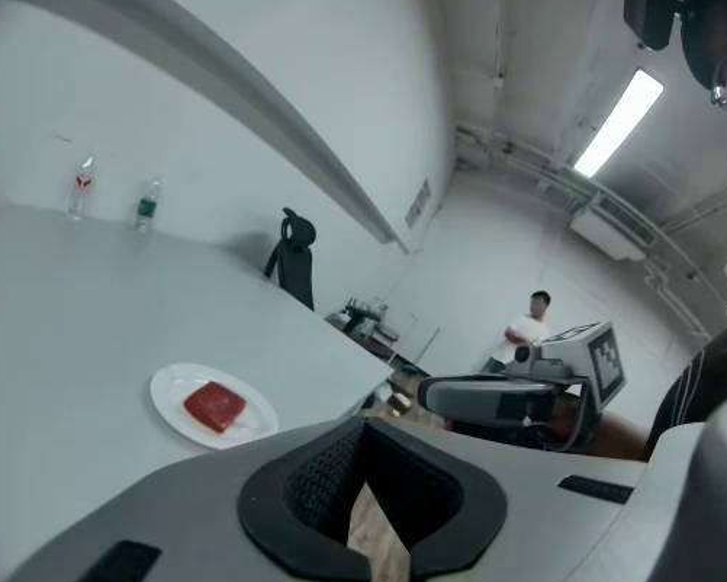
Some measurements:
which one is more distant point (441, 192) or point (367, 261)
Answer in a sentence.
When point (441, 192) and point (367, 261) are compared by camera distance, the farther is point (441, 192).
What's the z-distance of point (360, 257) from the camera? Report lengths in cm. Answer in a sentence.
The picture puts point (360, 257) at a depth of 233 cm.
Quick one: point (517, 292) or point (364, 212), which is farther out from the camera? Answer in a sentence.
Checking point (364, 212) against point (517, 292), the farther from the camera turns out to be point (517, 292).
In this picture, how far from the camera is point (396, 343)? Report lengths in cm. Answer in a sentence.
The camera sees point (396, 343) at a depth of 313 cm.
Is point (375, 304) at less than 400 cm from the camera? Answer yes or no.
Yes
